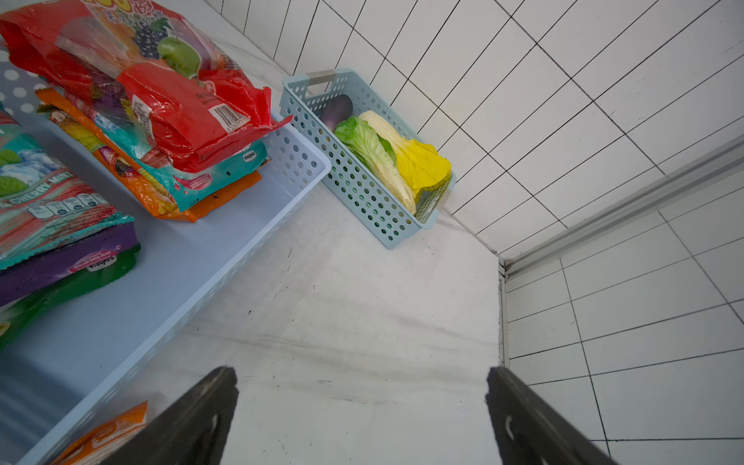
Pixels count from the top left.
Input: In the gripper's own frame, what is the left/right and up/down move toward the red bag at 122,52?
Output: The in-plane displacement from the gripper axis to the red bag at 122,52 amounts to 18.7 cm left and 11.5 cm up.
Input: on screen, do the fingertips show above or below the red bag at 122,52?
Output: In the image, the fingertips are below the red bag at 122,52.
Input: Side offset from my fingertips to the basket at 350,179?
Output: To be in line with the basket at 350,179, the fingertips should slide 2.1 cm left.
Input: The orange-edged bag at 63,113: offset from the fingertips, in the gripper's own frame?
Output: Using the gripper's own axes, the move from the fingertips to the orange-edged bag at 63,113 is 29.5 cm left, 7.2 cm up and 21.1 cm forward.
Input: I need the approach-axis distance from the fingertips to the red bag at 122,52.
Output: Along the tool axis, the red bag at 122,52 sits beyond the tool tip by 17.3 cm.
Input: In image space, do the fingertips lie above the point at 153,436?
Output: Yes.
